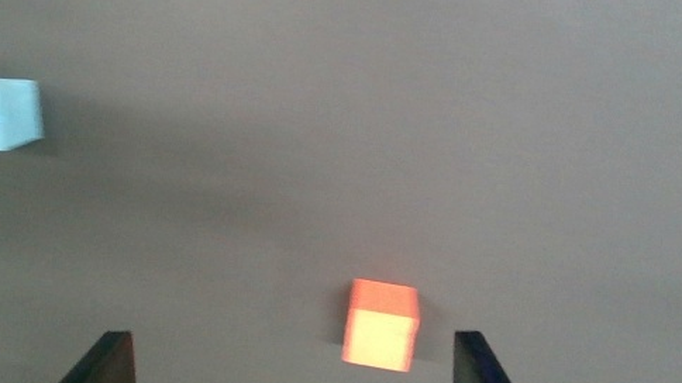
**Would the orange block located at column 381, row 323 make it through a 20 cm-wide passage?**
Yes.

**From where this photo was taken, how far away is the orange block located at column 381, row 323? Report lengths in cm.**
53.1 cm.

